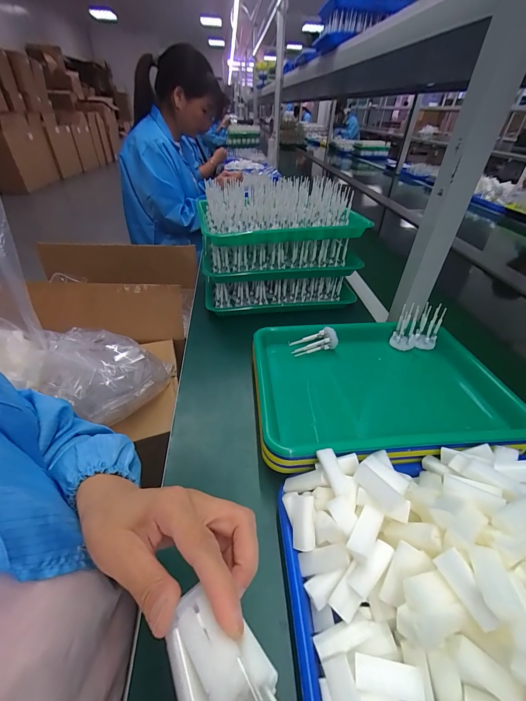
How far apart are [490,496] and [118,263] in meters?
1.240

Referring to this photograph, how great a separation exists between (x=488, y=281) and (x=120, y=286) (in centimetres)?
192.3

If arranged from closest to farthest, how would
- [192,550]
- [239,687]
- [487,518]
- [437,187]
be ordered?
[239,687] < [192,550] < [487,518] < [437,187]

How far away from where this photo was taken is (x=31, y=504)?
0.202 m

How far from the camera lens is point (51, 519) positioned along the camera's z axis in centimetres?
20.9

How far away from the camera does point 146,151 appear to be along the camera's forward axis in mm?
1019

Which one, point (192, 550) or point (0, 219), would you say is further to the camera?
point (0, 219)

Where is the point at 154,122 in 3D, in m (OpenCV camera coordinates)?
(-0.383, -0.805, 1.036)

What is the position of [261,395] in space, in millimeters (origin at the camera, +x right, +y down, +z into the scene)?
(-2, 63, 408)

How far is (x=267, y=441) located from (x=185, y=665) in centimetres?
20.1

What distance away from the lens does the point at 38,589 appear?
0.189 m

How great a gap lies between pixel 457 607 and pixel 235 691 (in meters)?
0.174

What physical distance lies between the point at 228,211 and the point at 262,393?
1.289 ft

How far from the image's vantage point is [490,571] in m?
0.211

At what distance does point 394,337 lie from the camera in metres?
0.512

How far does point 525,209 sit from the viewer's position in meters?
1.285

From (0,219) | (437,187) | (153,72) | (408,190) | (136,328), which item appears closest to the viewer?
(437,187)

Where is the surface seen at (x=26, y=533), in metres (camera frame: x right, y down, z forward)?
(-0.154, 0.119, 0.192)

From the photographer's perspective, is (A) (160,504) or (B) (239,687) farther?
(A) (160,504)

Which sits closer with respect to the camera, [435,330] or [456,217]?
[456,217]

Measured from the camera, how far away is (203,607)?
161 millimetres

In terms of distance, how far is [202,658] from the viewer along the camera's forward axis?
145mm

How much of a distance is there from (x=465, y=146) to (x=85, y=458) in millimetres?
567
